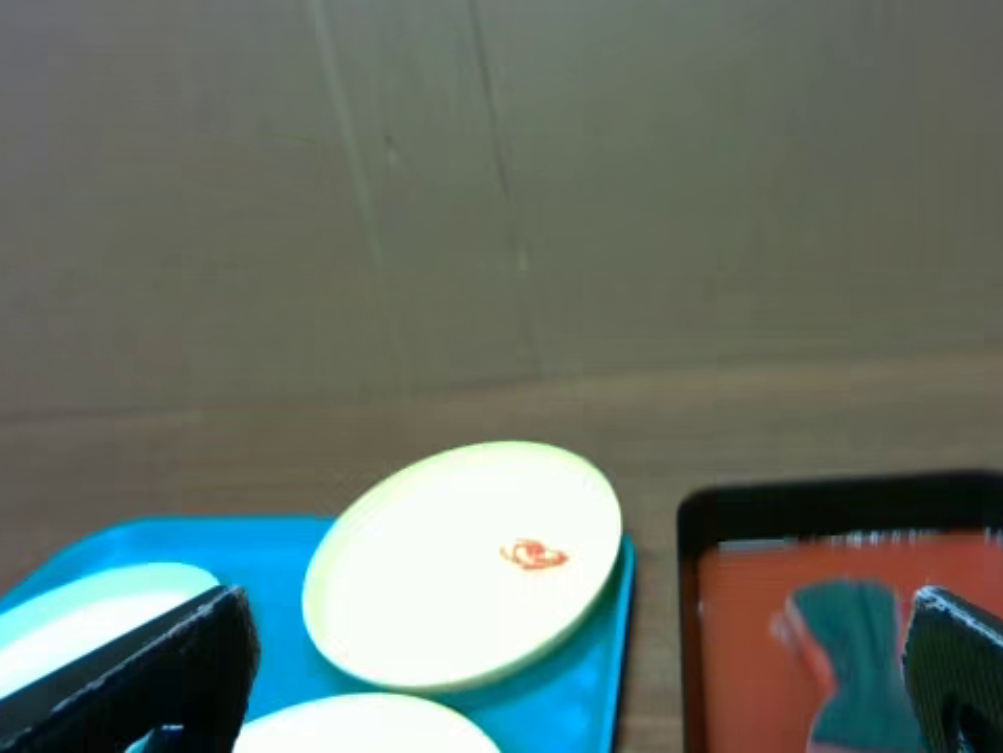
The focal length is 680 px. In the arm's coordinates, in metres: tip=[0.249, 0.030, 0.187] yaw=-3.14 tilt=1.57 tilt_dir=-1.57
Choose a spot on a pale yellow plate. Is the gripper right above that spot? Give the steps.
Pale yellow plate: at (460, 567)
Where the gripper would land: below the picture
Error right in the picture: about -0.101 m
Error up in the picture: about 0.246 m
Picture right, in the arm's axes = (cos(yaw), sin(yaw)) = (cos(-3.14), sin(-3.14)) = (-1.000, -0.002)
Picture up, in the arm's axes = (-sin(yaw), cos(yaw)) = (0.002, -1.000)
Move = error right * picture right + error up * picture up = -0.101 * (-1.000, -0.002) + 0.246 * (0.002, -1.000) = (0.101, -0.246) m
Goal = tip + move = (0.249, 0.030) + (0.101, -0.246) = (0.350, -0.216) m
Distance to move = sqrt(0.101^2 + (-0.246)^2) = 0.266 m
Lined up (within 0.02 m)? 0.266 >= 0.02, so no
